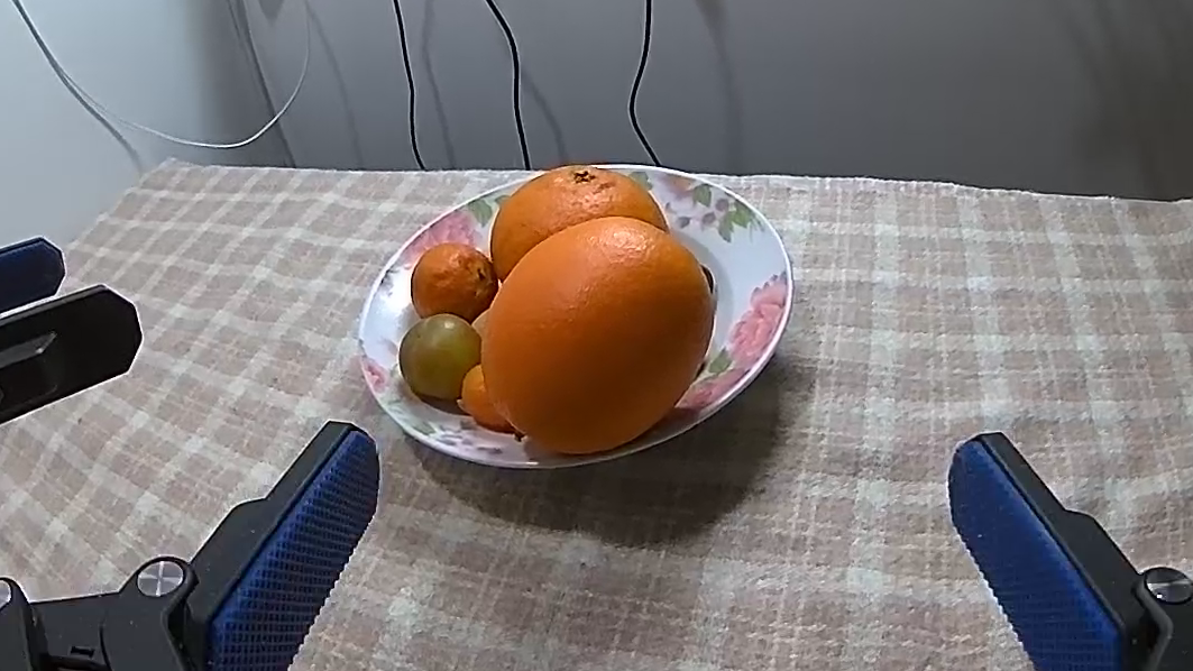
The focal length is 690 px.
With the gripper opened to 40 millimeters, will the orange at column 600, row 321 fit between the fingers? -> no
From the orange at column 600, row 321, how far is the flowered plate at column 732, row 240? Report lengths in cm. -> 12.6 centimeters
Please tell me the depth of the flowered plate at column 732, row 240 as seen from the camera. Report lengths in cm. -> 30.6 centimeters
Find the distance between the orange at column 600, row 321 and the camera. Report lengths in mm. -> 192 millimeters
